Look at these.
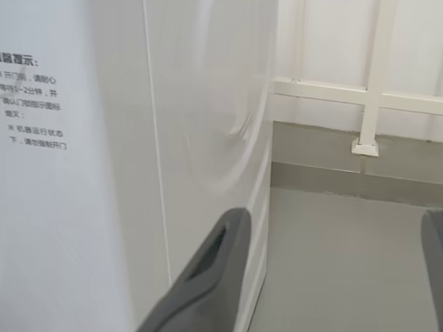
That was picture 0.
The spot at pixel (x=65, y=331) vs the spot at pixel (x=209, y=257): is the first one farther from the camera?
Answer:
Yes
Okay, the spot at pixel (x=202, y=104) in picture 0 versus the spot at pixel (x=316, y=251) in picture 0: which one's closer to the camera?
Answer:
spot at pixel (x=202, y=104) in picture 0
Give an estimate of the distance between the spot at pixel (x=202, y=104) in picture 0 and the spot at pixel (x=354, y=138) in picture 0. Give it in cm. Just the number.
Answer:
96.7
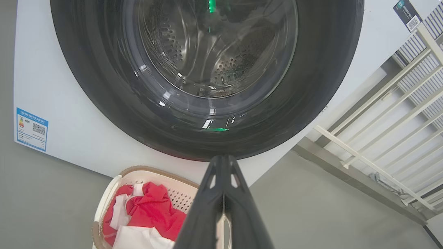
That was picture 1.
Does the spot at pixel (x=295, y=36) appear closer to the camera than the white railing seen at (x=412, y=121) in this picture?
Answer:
Yes
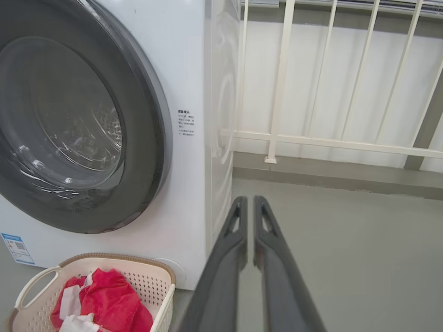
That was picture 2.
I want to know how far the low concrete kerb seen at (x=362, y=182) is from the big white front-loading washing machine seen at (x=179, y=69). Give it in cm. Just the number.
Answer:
125.0
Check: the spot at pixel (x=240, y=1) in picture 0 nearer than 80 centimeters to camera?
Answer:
Yes
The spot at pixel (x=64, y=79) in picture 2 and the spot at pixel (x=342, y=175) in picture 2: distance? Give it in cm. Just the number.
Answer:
133.9
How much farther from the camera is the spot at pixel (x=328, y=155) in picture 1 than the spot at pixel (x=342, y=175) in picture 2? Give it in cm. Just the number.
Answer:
45.3
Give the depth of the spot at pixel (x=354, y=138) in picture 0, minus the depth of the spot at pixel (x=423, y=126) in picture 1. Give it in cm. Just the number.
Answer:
-25.3
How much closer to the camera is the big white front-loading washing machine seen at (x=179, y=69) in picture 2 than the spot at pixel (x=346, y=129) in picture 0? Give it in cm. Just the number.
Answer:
87.2
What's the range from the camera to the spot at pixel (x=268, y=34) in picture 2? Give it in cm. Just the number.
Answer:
130.2
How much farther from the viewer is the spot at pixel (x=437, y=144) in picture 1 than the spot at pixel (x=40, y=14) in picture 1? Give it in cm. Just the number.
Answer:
123.9
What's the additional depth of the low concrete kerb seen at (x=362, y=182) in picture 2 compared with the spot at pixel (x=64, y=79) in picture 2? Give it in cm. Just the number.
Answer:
73.6
